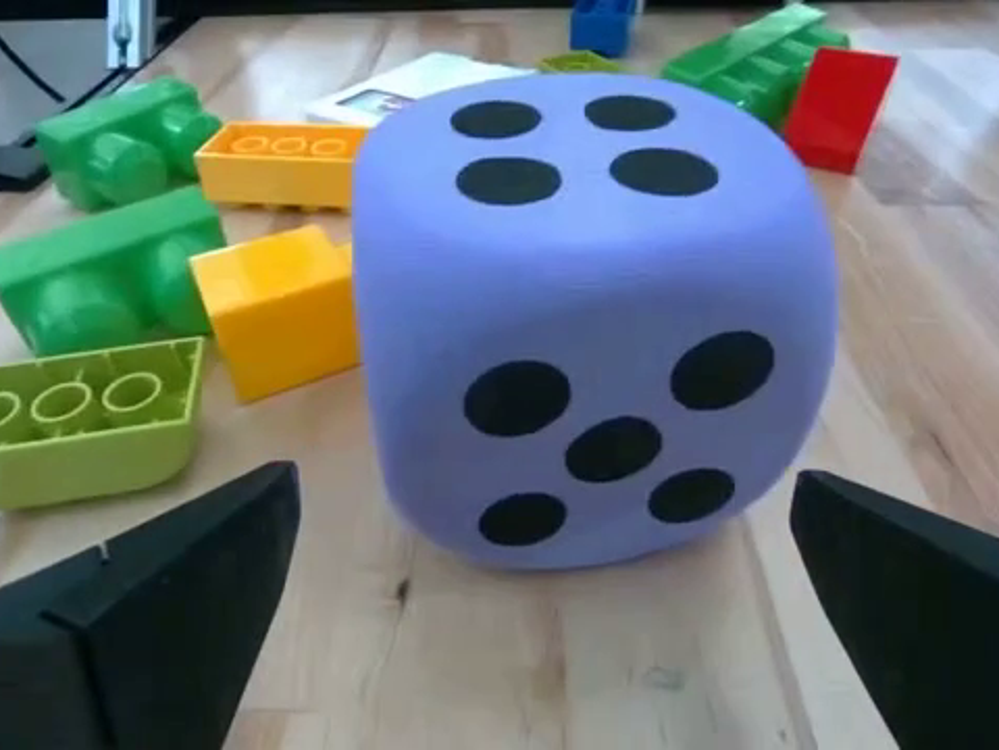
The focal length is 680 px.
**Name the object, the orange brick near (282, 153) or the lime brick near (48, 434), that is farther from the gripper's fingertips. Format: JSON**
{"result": "orange brick"}

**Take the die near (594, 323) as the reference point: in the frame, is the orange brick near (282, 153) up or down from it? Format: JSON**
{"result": "up"}

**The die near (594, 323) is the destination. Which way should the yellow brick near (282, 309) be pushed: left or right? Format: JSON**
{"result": "right"}

